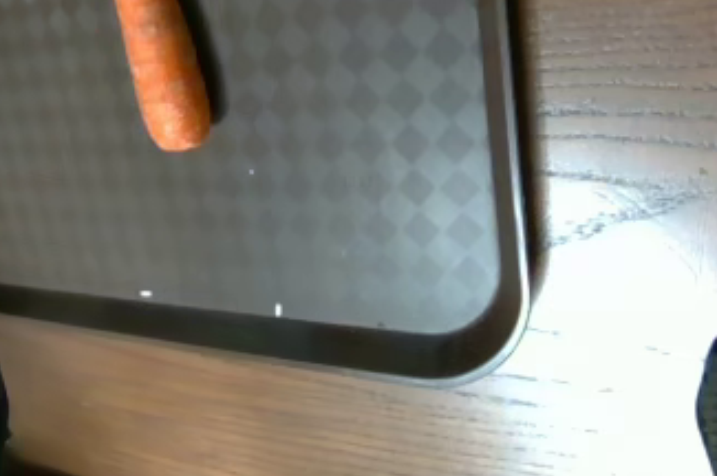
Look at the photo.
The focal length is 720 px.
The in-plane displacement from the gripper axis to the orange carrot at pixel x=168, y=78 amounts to 3 inches left and 1 inch down.
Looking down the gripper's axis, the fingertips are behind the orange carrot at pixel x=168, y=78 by 8 inches.
